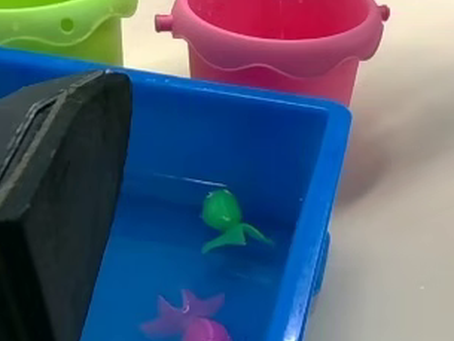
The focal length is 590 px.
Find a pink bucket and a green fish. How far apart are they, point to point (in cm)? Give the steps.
Pink bucket: at (282, 48), depth: about 29.0 cm
Green fish: at (222, 215), depth: about 27.5 cm
Offset across the image: about 8.4 cm
Depth offset = 29.0 - 27.5 = 1.5 cm
Distance = sqrt(offset across the image^2 + depth offset^2) = sqrt(8.4^2 + 1.5^2) = 8.5 cm
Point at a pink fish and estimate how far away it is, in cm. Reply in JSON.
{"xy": [204, 338], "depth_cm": 22.0}
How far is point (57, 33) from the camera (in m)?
0.300
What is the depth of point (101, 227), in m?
0.082
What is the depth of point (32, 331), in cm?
6.4
